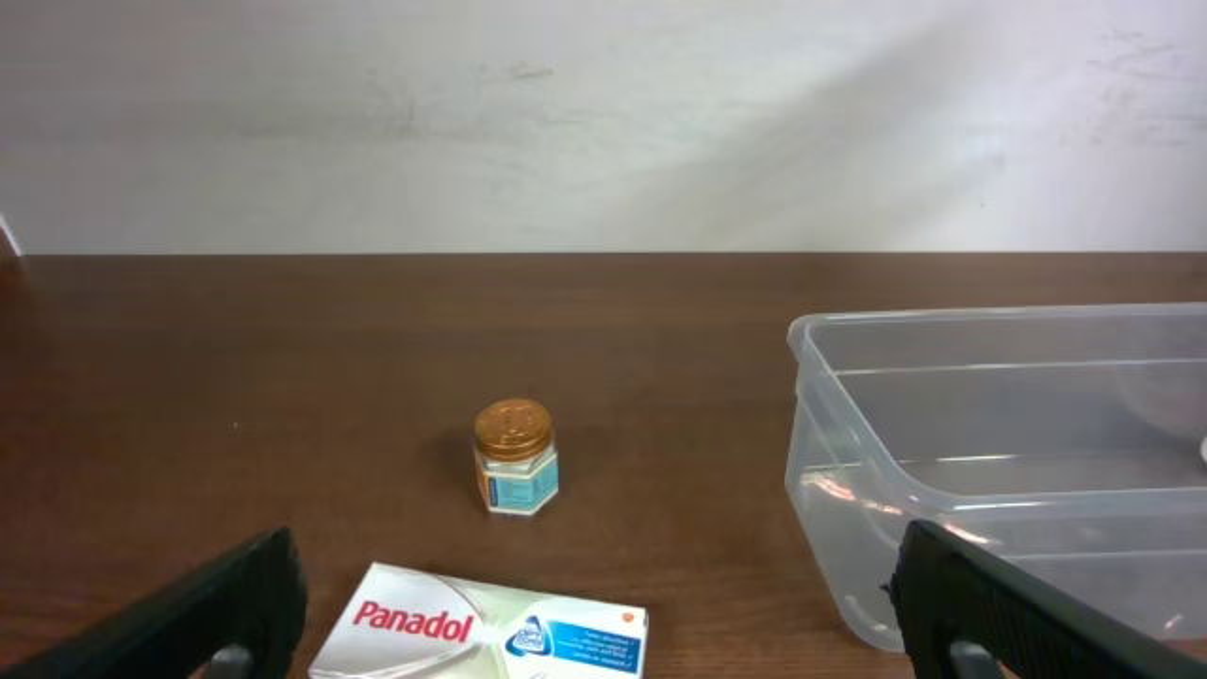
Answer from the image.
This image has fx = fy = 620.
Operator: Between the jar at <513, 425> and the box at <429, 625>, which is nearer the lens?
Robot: In the depth comparison of the box at <429, 625> and the jar at <513, 425>, the closer one is the box.
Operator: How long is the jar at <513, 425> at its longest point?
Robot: Measured along its longest side, the jar at <513, 425> is about 6.0 cm.
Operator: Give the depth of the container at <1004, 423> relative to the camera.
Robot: Looking through the camera, the container at <1004, 423> is about 35.2 cm away.
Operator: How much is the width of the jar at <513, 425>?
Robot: The jar at <513, 425> has a width of 4.1 cm.
